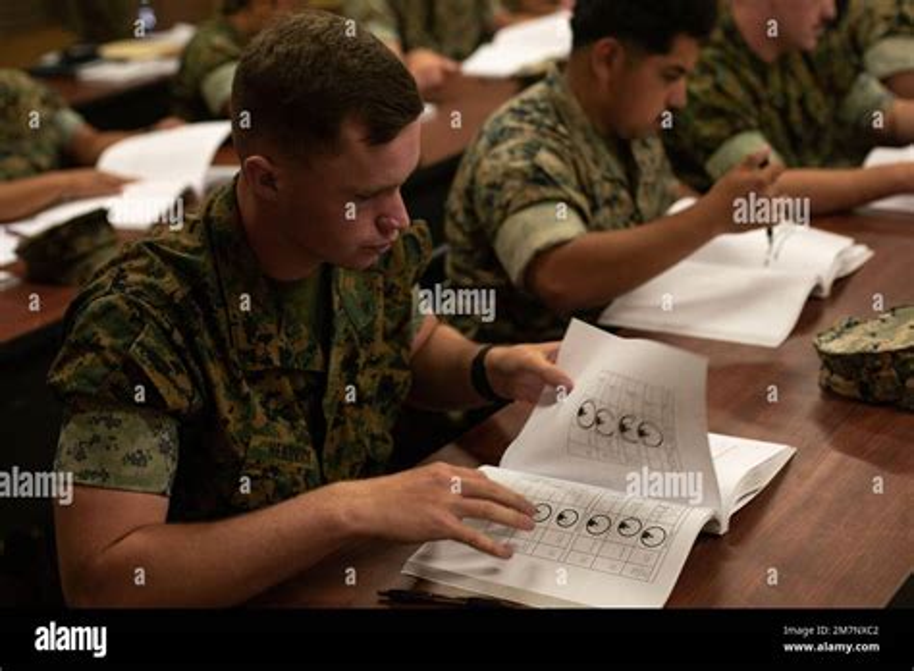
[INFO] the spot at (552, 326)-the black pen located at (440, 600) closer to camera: the black pen located at (440, 600)
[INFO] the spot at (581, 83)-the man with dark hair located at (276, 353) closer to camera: the man with dark hair located at (276, 353)
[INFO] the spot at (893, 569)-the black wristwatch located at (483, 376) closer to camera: the spot at (893, 569)
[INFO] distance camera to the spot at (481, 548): 81 in
